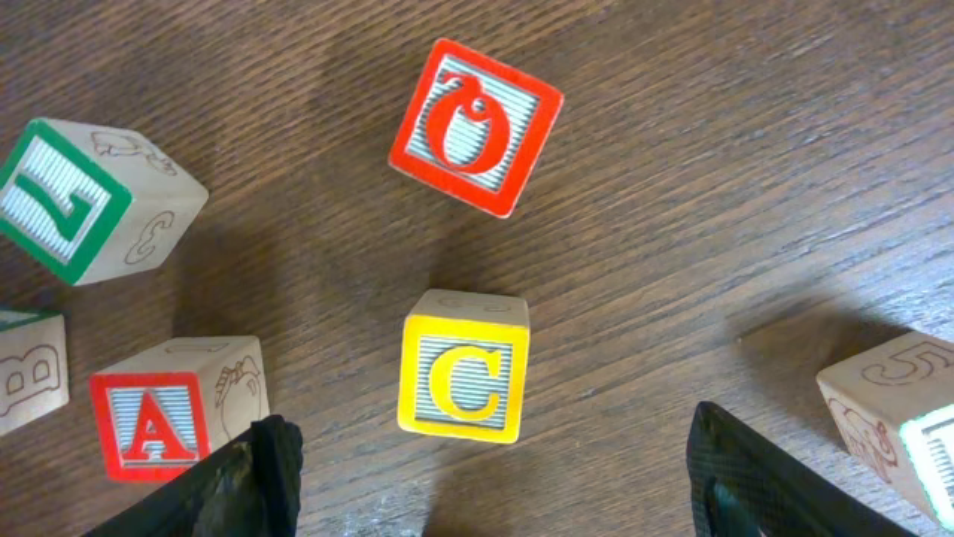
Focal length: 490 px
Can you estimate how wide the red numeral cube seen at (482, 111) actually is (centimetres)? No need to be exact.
It's about 3 centimetres across.
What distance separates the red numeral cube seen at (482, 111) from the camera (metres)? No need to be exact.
Roughly 0.11 metres.
